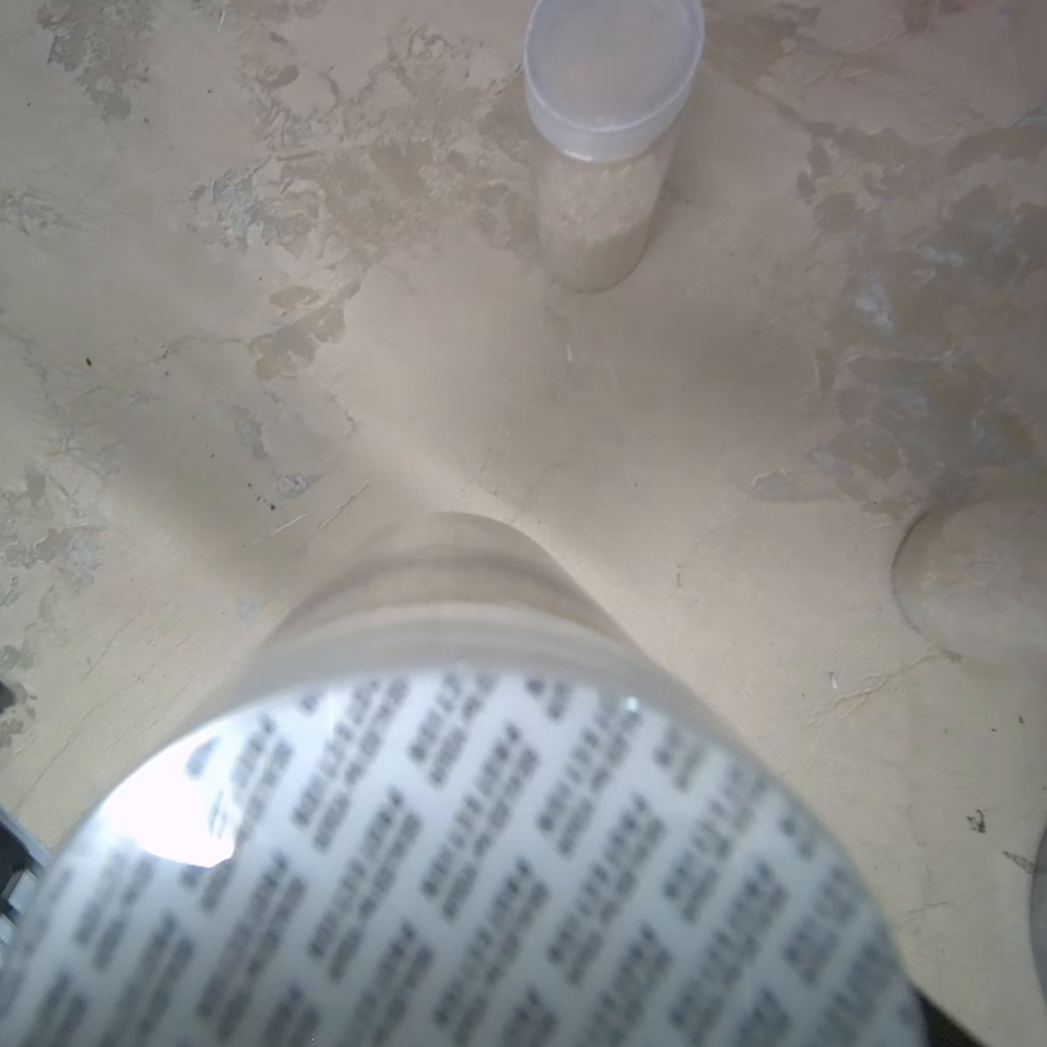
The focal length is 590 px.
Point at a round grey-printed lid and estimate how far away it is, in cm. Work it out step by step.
Pixel: (621, 910)
Endpoints: (61, 857), (845, 857)
Size in the image = 845 − 61 = 784 px
Real size ≈ 7.3 cm
Distance from the camera = focal length × real size / size in the image = 590 × 7.3 / 784 = 5.5 cm
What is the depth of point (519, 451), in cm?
30.1
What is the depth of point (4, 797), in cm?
34.7
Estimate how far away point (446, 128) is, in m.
0.32
